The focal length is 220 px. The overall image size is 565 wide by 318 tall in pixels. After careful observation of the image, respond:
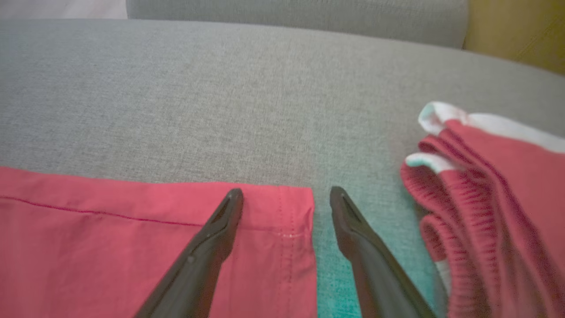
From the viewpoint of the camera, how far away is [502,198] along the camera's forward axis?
0.07 metres

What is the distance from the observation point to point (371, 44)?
0.19 m

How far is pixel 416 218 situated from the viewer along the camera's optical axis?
0.378 ft

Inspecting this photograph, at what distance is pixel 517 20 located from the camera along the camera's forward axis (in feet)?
0.87

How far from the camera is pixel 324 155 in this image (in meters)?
0.13

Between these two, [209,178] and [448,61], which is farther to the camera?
[448,61]

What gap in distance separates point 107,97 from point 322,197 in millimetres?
159

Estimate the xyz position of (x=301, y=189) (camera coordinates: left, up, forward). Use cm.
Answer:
(-1.0, -0.7, 11.6)

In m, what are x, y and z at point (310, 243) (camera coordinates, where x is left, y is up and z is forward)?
(-0.013, -0.031, 0.102)

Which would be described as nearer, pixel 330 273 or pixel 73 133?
pixel 330 273

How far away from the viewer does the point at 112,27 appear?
19.3cm

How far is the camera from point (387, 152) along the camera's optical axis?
0.434 ft

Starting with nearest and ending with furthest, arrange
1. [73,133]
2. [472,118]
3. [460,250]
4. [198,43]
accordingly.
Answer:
[460,250], [472,118], [73,133], [198,43]

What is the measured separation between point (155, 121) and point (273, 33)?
0.13 metres

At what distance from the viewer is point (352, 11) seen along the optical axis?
0.29 m

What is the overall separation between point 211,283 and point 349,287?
6.5 cm

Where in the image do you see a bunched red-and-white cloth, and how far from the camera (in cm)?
(494,198), 7.5 cm

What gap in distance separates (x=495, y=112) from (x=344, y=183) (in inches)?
5.54
